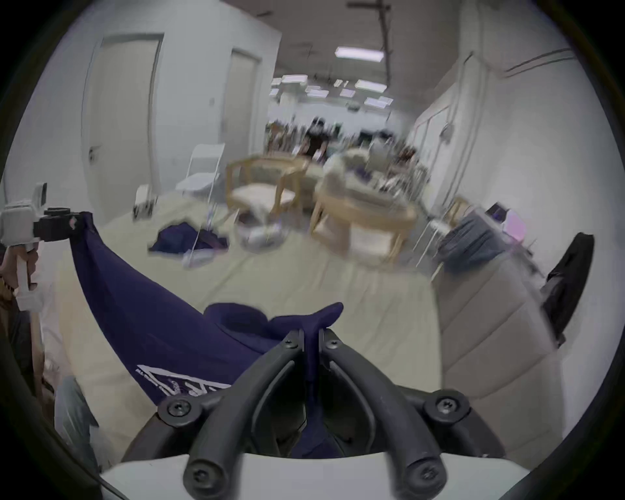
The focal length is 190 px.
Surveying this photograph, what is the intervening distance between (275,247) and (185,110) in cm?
251.2

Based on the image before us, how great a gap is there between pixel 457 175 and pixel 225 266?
3.521 metres

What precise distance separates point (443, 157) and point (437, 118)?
809mm

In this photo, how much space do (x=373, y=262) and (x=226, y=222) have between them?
2.812 ft

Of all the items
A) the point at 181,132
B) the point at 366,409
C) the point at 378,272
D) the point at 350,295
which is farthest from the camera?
the point at 181,132

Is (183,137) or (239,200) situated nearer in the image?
(239,200)

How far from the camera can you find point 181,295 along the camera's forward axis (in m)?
0.548

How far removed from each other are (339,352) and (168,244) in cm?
85.9

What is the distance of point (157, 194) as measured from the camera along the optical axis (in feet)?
5.802

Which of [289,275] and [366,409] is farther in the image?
[289,275]

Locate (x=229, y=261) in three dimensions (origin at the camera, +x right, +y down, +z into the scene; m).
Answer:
(-0.359, 0.047, 0.744)

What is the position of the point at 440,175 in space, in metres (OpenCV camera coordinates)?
(2.205, -1.290, 2.536)

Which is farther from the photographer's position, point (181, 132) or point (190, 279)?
point (181, 132)

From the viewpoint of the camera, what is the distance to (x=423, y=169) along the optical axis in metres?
2.735

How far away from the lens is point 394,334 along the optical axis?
1.891ft

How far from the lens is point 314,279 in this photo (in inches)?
29.55

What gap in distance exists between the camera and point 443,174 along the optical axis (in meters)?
2.494

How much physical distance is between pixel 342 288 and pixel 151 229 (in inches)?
43.61

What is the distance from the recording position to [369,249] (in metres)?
1.055

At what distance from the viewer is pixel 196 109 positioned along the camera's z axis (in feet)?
5.805

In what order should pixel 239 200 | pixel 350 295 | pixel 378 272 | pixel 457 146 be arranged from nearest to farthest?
pixel 350 295 < pixel 378 272 < pixel 239 200 < pixel 457 146

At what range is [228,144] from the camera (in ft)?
9.057

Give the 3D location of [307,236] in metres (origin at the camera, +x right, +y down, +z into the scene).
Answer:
(-0.030, -0.081, 1.036)
